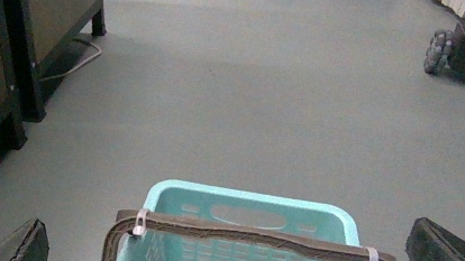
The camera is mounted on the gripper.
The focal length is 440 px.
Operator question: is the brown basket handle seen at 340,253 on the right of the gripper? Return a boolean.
true
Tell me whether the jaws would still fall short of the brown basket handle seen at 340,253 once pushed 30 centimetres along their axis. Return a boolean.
false
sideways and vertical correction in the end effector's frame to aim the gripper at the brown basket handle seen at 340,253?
right: 12.5 centimetres, then down: 22.3 centimetres
